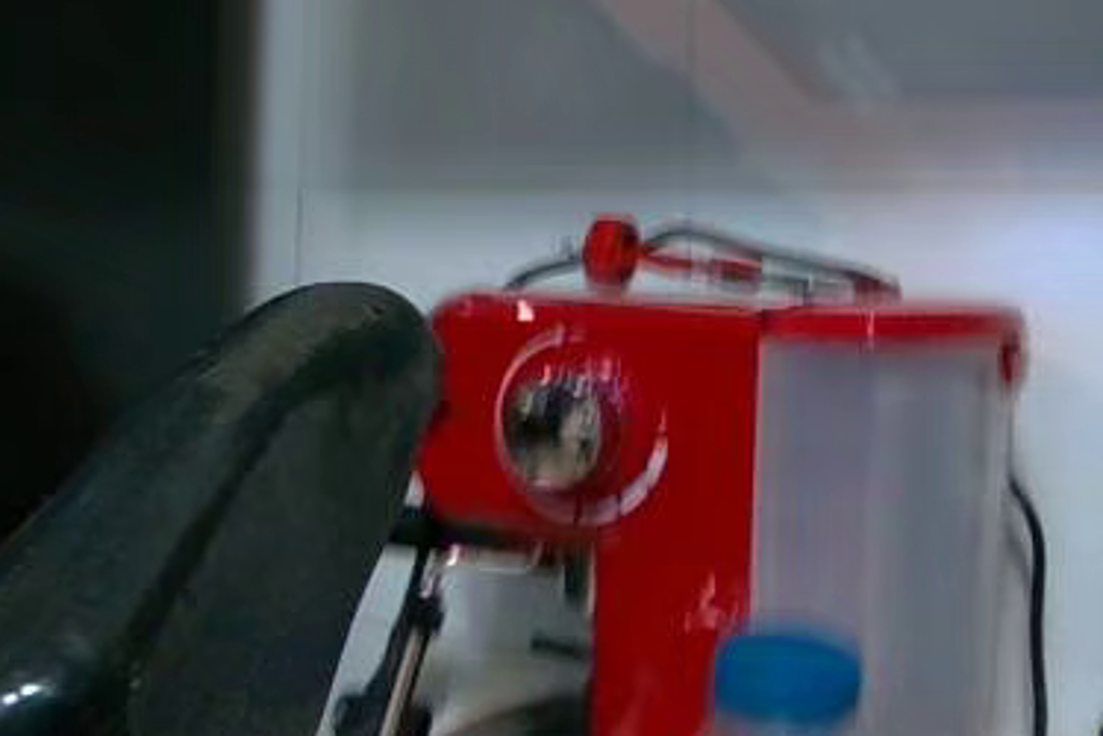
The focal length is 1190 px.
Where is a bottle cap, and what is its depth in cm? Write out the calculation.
Position in the image: (789, 684)
Opposite edges: (713, 683), (860, 683)
Apparent size = 860 − 713 = 147 px
True size ≈ 2.9 cm
Depth = focal length × true size / apparent size = 1190 × 2.9 / 147 = 23.5 cm
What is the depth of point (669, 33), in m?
0.68
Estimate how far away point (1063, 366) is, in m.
0.58
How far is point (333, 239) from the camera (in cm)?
76.2
